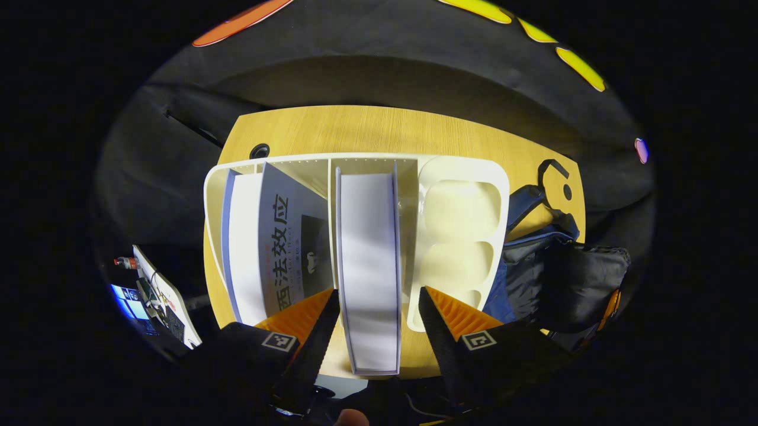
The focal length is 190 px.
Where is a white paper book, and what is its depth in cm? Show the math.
Location: (367, 218)
Endpoints: (337, 272), (399, 270)
Span in the image = √((399 - 337)² + (272 - 270)²) = 62 px
Actual span ≈ 3.9 cm
Depth = focal length × actual span / span in the image = 190 × 3.9 / 62 = 12.0 cm
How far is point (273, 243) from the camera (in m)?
0.107
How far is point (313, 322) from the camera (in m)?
0.089
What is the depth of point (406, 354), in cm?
30.4
